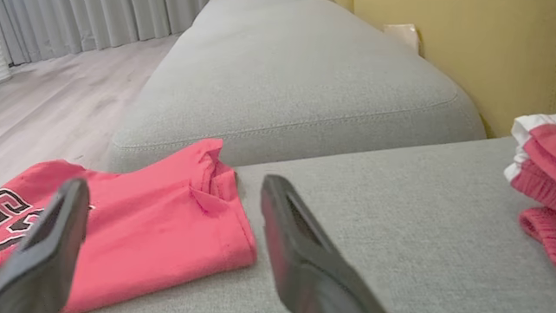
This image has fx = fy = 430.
> Give me the depth of the spot at (16, 117). Report lengths in cm.
203.9 centimeters
> Give me the depth of the spot at (481, 95). Report lengths in cm.
69.7 centimeters
> Give me the depth of the spot at (436, 48). Report lengths in cm.
85.0 centimeters
> Give me the depth of the spot at (81, 42). Report lengths in cm.
365.0 centimeters
> Give me the depth of the spot at (206, 148). Report lengths in cm.
43.7 centimeters
